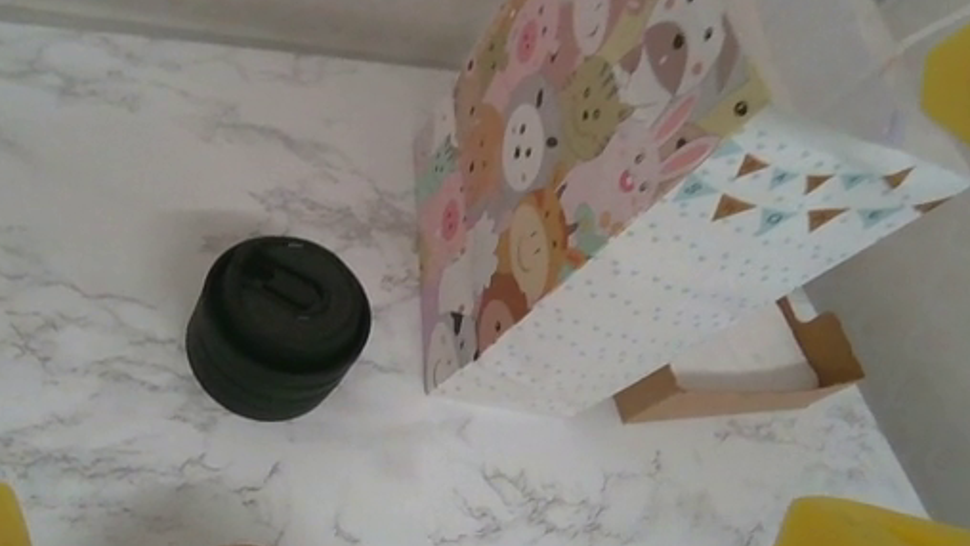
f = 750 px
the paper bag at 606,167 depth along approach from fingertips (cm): 25
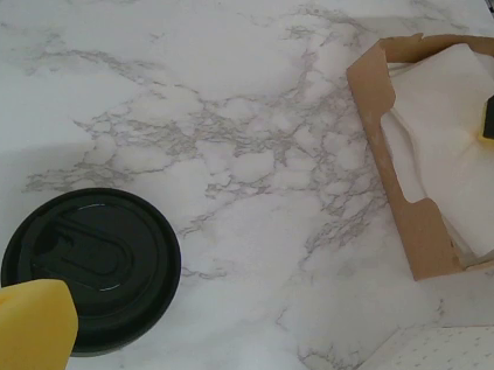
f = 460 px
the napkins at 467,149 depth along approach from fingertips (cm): 30
